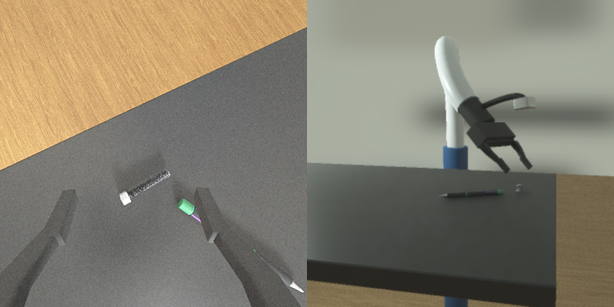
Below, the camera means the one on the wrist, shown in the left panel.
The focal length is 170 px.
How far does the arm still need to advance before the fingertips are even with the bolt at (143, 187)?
About 3.0 centimeters, forward only.
